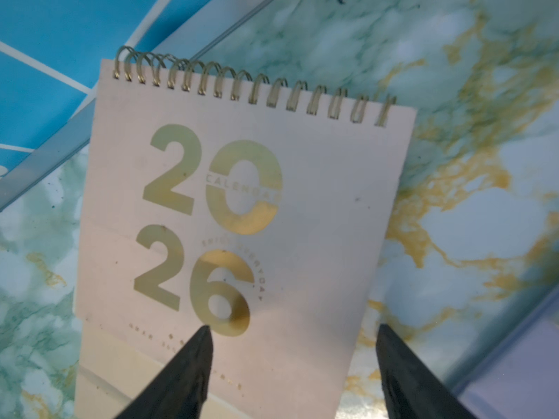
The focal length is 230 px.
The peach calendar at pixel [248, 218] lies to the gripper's left.
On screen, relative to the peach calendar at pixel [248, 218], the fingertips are lower.
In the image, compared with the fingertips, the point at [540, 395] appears lower.
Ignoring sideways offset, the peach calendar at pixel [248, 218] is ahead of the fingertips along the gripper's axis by 0.025 m.
